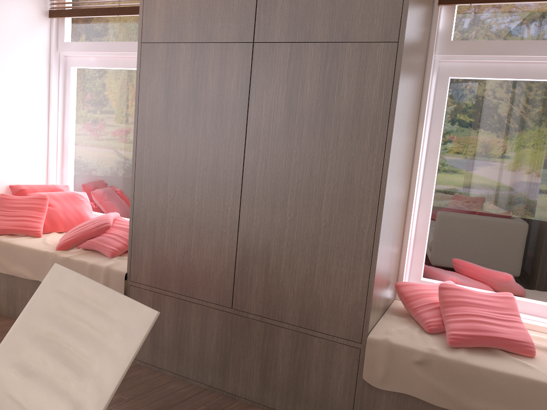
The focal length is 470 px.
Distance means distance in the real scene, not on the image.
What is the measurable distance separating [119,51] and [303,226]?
2.11 meters

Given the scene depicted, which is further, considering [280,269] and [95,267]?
[95,267]

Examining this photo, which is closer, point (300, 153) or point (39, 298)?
point (39, 298)

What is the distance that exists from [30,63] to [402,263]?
9.86ft

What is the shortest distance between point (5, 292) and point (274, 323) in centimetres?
202

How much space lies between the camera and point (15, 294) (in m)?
3.16

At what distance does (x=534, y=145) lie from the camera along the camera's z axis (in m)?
2.40

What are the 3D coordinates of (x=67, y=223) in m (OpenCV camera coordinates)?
(-1.51, 0.13, 3.46)

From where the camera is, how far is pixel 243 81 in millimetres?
2277

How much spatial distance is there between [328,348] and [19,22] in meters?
3.11

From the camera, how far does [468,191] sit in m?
2.56

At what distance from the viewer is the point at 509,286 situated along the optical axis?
8.23 ft

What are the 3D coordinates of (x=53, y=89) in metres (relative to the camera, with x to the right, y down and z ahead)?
(-1.72, -0.90, 3.69)

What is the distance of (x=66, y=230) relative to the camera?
3468 millimetres

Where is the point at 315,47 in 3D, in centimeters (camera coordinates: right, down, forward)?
(19, -70, 211)

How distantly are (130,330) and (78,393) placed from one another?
0.27 metres

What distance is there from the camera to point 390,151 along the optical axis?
79.1 inches

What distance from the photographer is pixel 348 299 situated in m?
2.15

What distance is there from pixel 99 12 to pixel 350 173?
236 centimetres

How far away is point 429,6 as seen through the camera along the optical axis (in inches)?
91.6

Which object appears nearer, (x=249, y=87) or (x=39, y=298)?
(x=39, y=298)

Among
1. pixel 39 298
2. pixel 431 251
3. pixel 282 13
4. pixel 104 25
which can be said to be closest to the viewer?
pixel 39 298

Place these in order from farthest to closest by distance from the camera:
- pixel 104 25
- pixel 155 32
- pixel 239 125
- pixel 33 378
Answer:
pixel 104 25 → pixel 155 32 → pixel 239 125 → pixel 33 378
